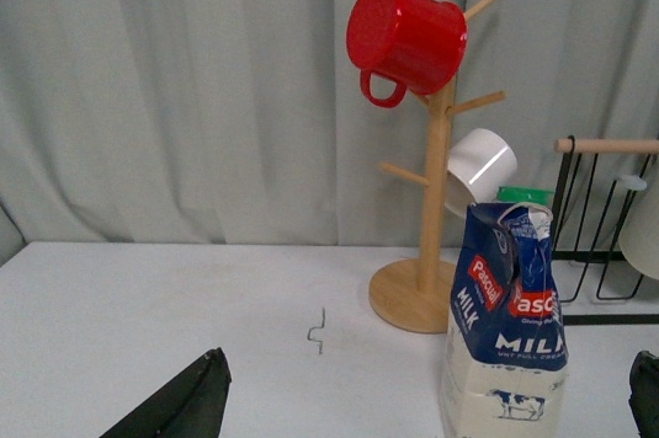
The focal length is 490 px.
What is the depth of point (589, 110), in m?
0.529
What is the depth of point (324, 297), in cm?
54.6
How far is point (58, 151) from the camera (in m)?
0.544
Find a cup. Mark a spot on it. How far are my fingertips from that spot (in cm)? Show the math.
Where the fingertips would meet: at (418, 354), depth ≈ 10.2 cm
Cup: at (404, 35), depth ≈ 34.7 cm
Forward = object depth − fingertip depth = 34.7 − 10.2 = 24.5 cm
Right of the fingertips ≈ 1.2 cm
Down from the fingertips ≈ -17.4 cm
Straight-line distance = √(forward² + right² + down²) = √(24.5² + 1.2² + (-17.4)²) = 30.1 cm
